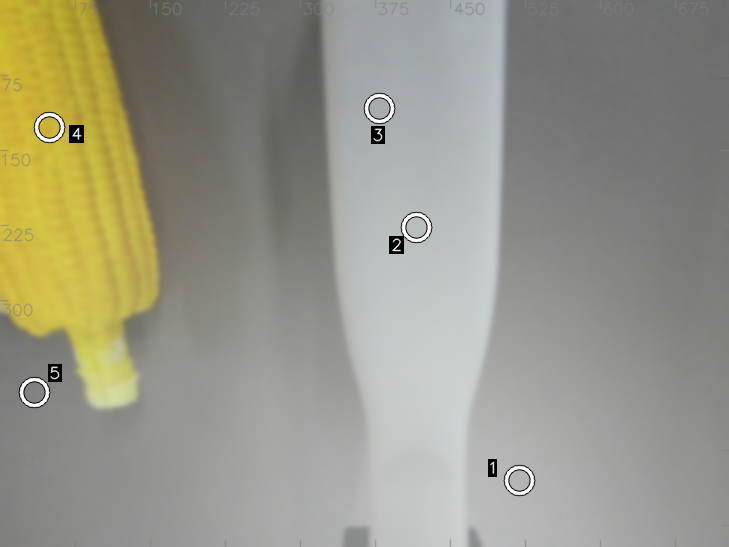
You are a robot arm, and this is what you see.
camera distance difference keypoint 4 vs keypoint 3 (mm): 37
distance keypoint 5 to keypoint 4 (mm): 116
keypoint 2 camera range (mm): 134
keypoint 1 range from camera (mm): 219
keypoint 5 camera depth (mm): 220
